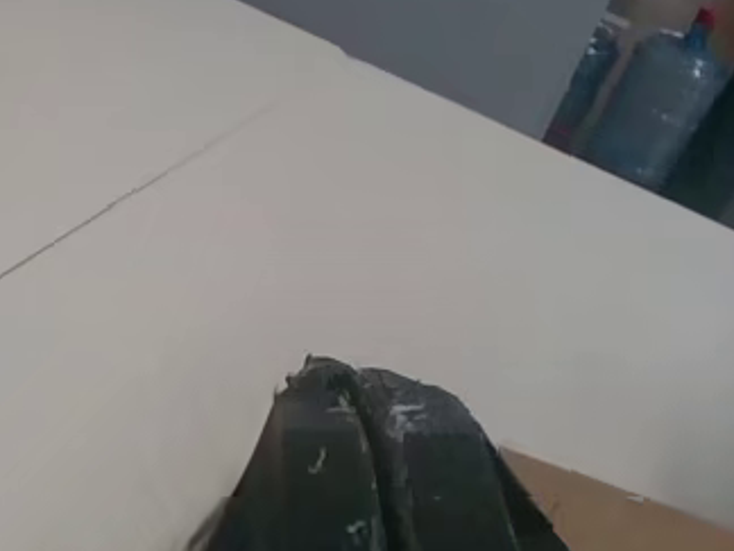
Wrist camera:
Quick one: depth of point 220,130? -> 21.3 inches
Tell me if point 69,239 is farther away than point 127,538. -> yes
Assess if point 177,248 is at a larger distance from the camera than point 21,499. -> yes
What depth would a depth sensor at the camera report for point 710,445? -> 16.9 inches
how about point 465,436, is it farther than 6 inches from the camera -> no
